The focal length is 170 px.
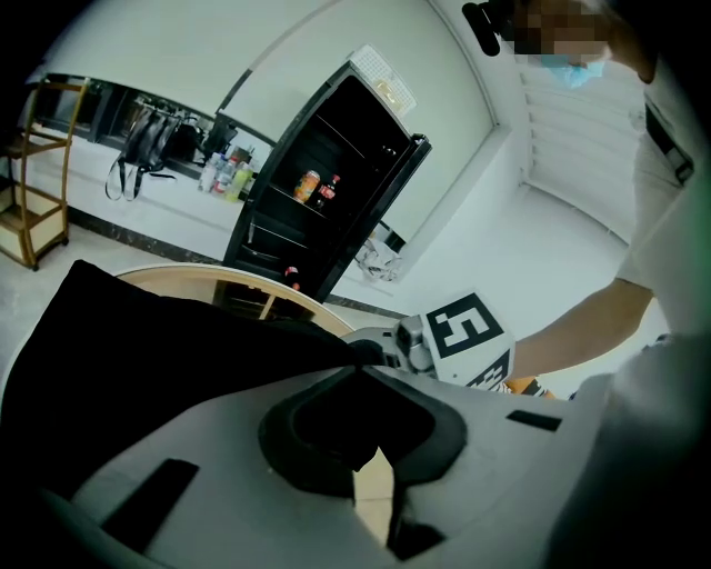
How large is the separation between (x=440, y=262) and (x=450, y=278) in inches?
19.27

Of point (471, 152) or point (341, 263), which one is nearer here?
point (341, 263)

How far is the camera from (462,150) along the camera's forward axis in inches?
48.37

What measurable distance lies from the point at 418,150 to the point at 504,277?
2168mm

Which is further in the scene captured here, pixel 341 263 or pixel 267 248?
pixel 267 248

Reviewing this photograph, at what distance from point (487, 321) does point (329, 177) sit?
69.8 cm

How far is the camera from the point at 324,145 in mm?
507

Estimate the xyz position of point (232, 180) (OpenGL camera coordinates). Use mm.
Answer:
(-665, 544, -689)

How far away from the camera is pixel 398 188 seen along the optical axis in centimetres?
54.0

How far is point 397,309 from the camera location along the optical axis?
1.959 m

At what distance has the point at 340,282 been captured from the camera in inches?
51.31

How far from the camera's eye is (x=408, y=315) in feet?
7.120

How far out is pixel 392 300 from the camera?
179.4cm

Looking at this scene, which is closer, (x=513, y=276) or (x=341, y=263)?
(x=341, y=263)

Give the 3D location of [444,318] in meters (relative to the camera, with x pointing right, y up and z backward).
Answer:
(0.075, -0.031, -0.134)

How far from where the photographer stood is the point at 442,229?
1.463 m

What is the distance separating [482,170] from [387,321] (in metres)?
1.905
